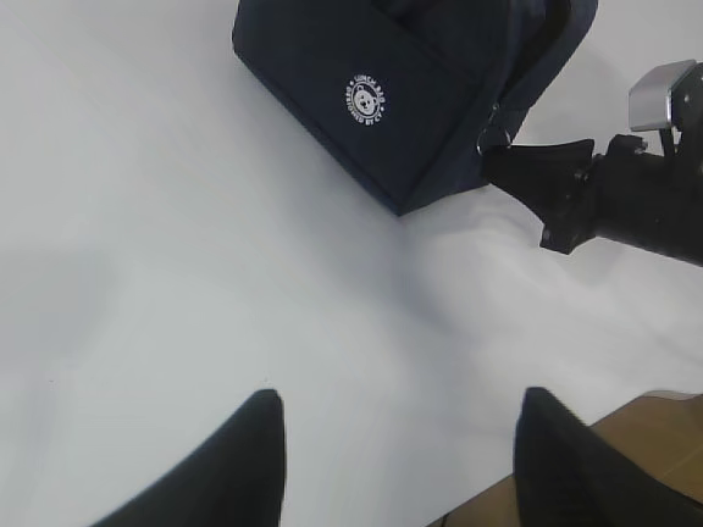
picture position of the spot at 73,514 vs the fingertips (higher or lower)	lower
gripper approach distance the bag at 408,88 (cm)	29.0
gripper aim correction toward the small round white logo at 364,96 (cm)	left 2.2; up 3.8
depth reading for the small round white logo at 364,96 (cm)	40.4
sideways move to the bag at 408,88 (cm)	right 0.7
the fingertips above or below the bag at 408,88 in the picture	below
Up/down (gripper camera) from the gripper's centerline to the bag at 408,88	up
